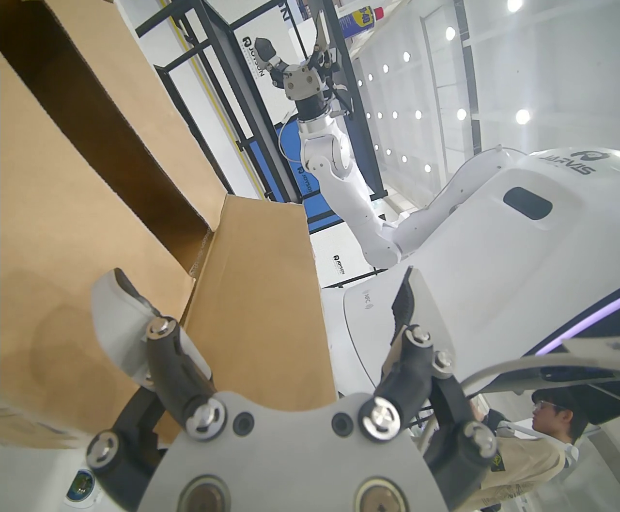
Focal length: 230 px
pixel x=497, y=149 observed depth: 42.0 centimeters
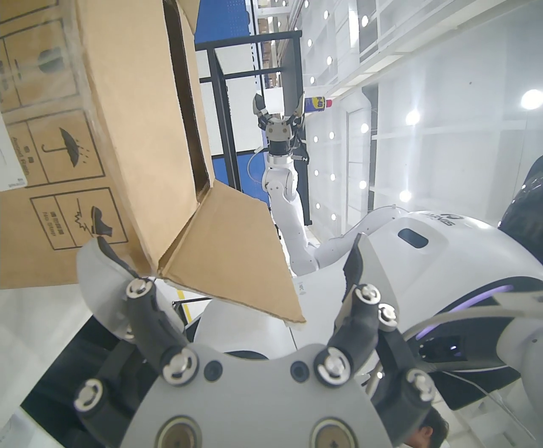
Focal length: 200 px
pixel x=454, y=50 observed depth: 287.4 centimeters
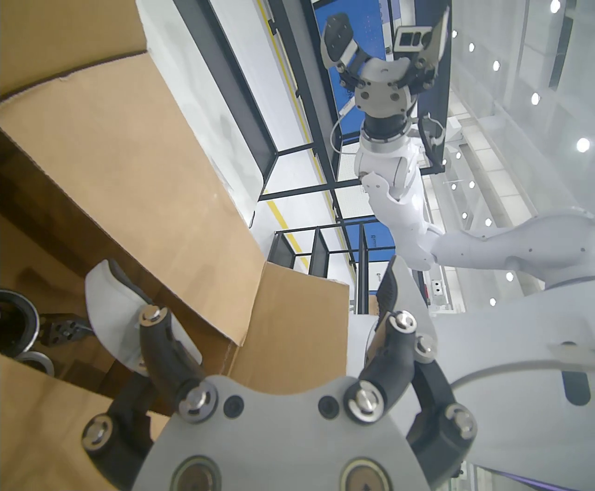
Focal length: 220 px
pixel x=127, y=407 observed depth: 7.0 centimeters
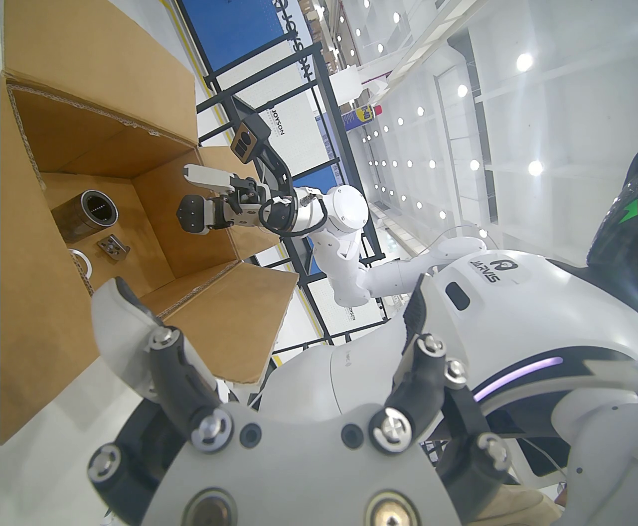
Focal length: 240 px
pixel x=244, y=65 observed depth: 260.1 centimeters
